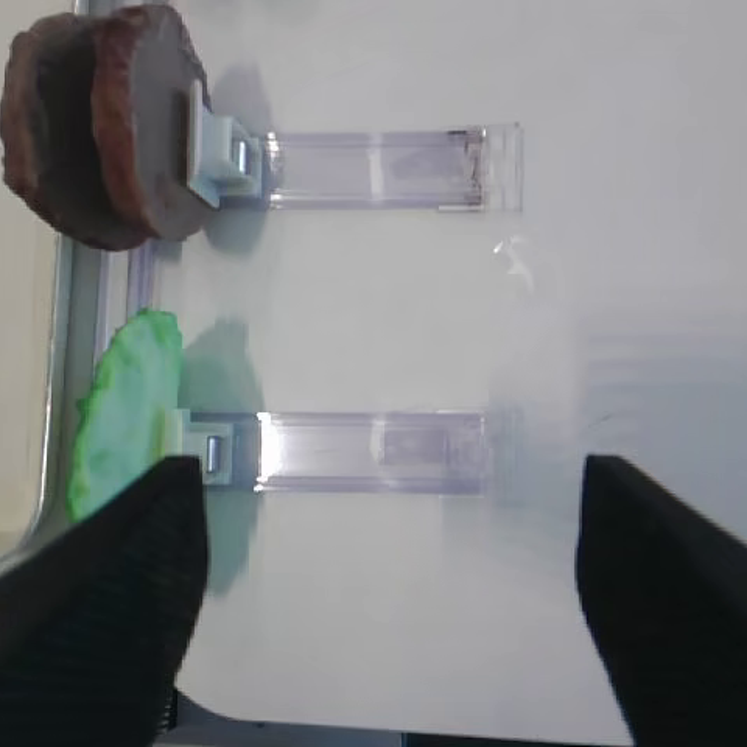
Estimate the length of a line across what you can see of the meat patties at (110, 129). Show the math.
Physical size ≈ 6.7 cm
Opposite edges: (2, 139), (188, 123)
Size in pixels = √((188 − 2)² + (139 − 123)²) = 187 px
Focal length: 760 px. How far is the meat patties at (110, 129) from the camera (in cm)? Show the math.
Depth = focal length × physical size ÷ size in pixels = 760 × 6.7 ÷ 187 = 27.2 cm
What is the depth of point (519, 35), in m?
0.344
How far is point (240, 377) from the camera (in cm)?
34.3
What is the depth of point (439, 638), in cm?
32.5
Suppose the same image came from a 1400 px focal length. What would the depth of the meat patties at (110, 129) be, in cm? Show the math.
Depth = focal length × physical size ÷ size in pixels = 1400 × 6.7 ÷ 187 = 50.2 cm
